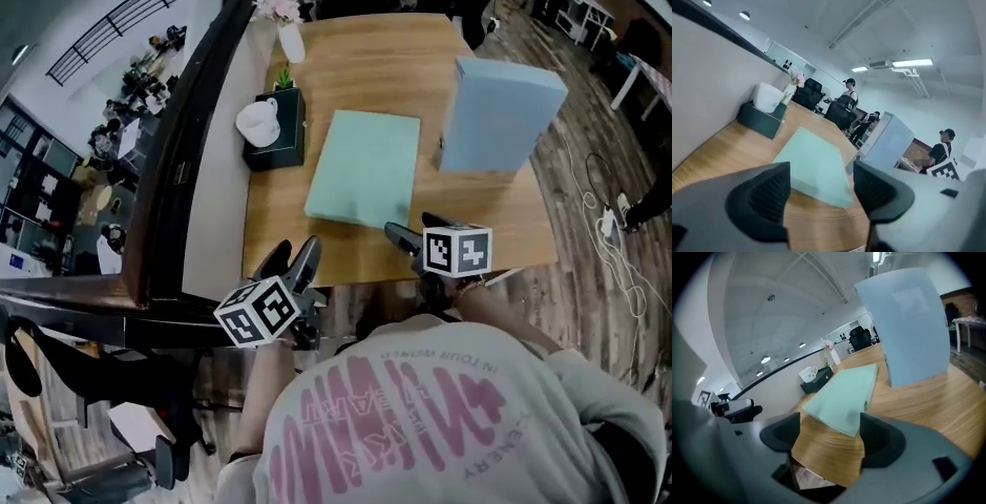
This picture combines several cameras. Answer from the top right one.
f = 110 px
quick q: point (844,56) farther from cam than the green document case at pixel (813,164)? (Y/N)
Y
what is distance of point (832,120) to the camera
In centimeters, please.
163.3 centimeters
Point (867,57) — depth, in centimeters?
393.7 centimeters
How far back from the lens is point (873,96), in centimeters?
491.8 centimeters
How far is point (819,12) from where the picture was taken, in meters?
2.594 meters
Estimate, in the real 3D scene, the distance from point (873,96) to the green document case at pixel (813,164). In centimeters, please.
532.0 centimeters
